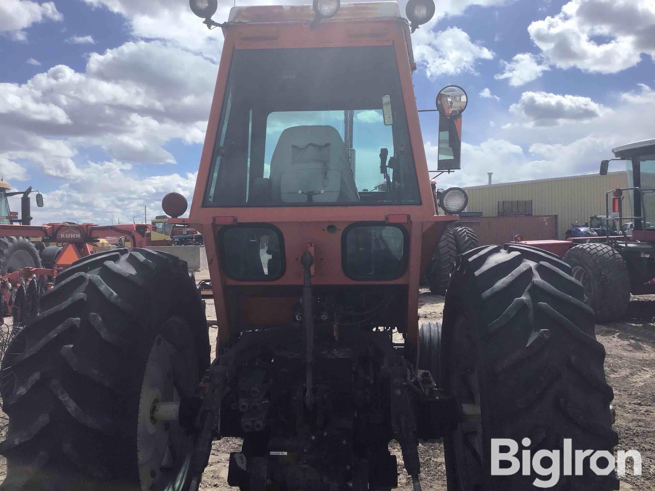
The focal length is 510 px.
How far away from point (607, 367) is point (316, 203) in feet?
16.3

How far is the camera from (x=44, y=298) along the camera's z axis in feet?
7.42

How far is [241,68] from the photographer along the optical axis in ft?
9.77

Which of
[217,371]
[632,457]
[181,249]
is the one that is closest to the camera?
[217,371]

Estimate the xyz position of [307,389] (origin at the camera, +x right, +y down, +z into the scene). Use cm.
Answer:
(-9, 67, 235)

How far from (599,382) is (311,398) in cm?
120

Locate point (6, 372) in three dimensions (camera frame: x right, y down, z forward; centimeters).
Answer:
(-295, 117, 466)

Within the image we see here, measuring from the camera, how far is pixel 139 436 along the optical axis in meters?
2.35

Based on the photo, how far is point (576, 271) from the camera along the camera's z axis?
29.1 feet

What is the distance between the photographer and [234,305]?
3.12 m

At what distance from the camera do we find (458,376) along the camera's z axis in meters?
2.90

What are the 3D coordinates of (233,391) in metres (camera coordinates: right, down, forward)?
(-0.46, 0.71, 2.47)

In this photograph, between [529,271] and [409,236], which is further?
[409,236]

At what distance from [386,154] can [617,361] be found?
4887 mm

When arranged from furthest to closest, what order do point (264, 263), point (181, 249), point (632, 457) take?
point (181, 249) → point (632, 457) → point (264, 263)

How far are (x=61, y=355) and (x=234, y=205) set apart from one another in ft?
3.59

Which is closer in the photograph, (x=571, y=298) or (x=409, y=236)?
(x=571, y=298)

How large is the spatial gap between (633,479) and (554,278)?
215 centimetres

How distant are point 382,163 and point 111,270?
165cm

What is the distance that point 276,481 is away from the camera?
7.28 ft

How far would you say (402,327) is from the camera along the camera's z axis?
3221mm

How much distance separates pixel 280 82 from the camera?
3100mm
